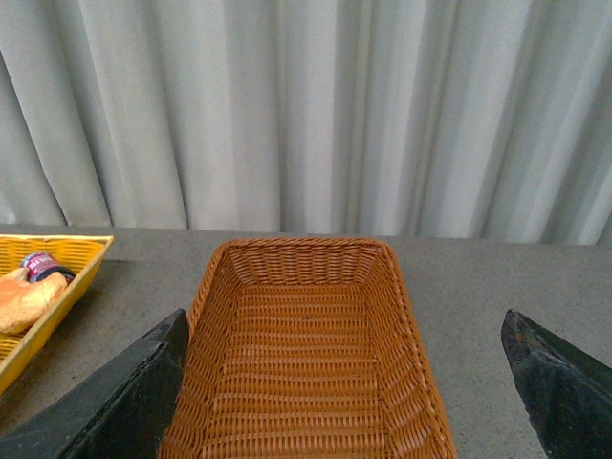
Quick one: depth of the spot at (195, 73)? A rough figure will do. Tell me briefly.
From the lens, the spot at (195, 73) is about 57 cm away.
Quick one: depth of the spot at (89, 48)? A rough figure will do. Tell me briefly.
From the lens, the spot at (89, 48) is about 53 cm away.
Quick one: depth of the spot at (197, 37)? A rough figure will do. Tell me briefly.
From the lens, the spot at (197, 37) is about 54 cm away.
